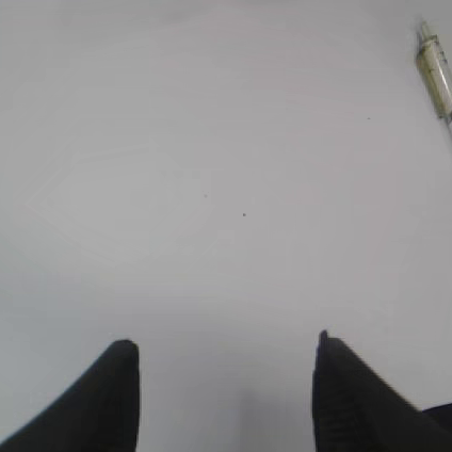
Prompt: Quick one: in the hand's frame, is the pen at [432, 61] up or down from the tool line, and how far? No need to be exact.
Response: 2 in up

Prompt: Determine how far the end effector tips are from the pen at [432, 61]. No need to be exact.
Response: About 11 in

